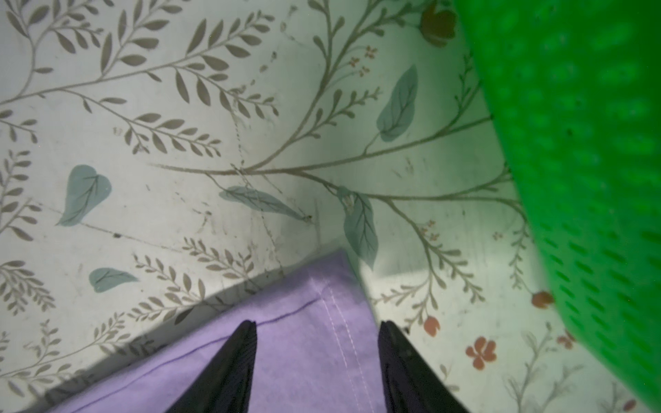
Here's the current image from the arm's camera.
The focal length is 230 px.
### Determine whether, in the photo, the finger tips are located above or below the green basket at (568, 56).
below

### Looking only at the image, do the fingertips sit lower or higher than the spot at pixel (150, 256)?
lower

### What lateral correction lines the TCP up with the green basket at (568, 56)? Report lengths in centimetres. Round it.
6 cm to the right

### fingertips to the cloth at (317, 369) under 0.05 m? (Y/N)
Y

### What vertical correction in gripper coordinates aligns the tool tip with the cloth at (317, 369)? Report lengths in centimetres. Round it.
4 cm down

